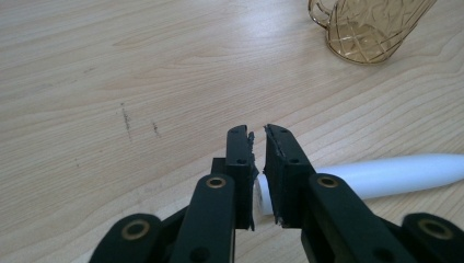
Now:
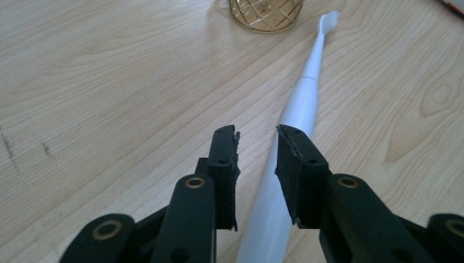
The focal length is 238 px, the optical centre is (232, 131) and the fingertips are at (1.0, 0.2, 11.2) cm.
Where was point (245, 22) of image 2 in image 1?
[340, 51]
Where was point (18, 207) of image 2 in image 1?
[127, 171]
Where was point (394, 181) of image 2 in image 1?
out of view
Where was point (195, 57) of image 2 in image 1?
[290, 74]
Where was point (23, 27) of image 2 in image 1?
[150, 28]
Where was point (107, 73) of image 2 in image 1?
[212, 75]
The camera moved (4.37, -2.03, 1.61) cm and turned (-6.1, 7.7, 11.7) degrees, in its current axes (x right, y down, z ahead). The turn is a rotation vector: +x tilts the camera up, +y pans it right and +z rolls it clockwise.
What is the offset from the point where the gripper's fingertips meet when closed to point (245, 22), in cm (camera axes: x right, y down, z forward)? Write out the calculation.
In image 1: (340, 51)
Lens distortion: small
Without the rotation = (340, 51) rotated by (6.1, -7.7, -11.7) degrees = (287, 9)
Disparity in x = 287 − 245 = 42 px
Pixels from centre = 287 − 232 = 55 px
Depth = (focal length × move right − pixels from centre × move ahead) ÷ disparity = (238 × 4.37 − 55 × 1.61) ÷ 42 = (1040.06 − 88.55) ÷ 42 = 951.51 ÷ 42 = 22.7 cm
Right of the camera = (x − centre x) × depth ÷ focal length = (245 − 232) × 22.7 ÷ 238 = 1.2 cm
Down from the camera = (y − centre y) × depth ÷ focal length = (22 − 131) × 22.7 ÷ 238 = -10.4 cm
From the fingertips = (right, down, depth) − fingertips = (1.2, -10.4, 22.7) − (1.0, 0.2, 11.2) = (0.2, -10.6, 11.5) cm
Would closing now pinch that exact spot? no
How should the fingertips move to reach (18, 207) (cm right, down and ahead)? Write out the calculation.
In image 1: (127, 171)
Lens distortion: small
Without the rotation = (127, 171) rotated by (6.1, -7.7, -11.7) degrees = (97, 172)
Disparity in x = 97 − 18 = 79 px
Pixels from centre = 97 − 232 = -135 px
Depth = (focal length × move right − pixels from centre × move ahead) ÷ disparity = (238 × 4.37 − (-135) × 1.61) ÷ 79 = (1040.06 − (-217.35)) ÷ 79 = 1257.41 ÷ 79 = 15.9 cm
Right of the camera = (x − centre x) × depth ÷ focal length = (18 − 232) × 15.9 ÷ 238 = -14.3 cm
Down from the camera = (y − centre y) × depth ÷ focal length = (207 − 131) × 15.9 ÷ 238 = 5.1 cm
From the fingertips = (right, down, depth) − fingertips = (-14.3, 5.1, 15.9) − (1.0, 0.2, 11.2) = (-15.3, 4.9, 4.7) cm
Would closing now pinch that exact spot? no
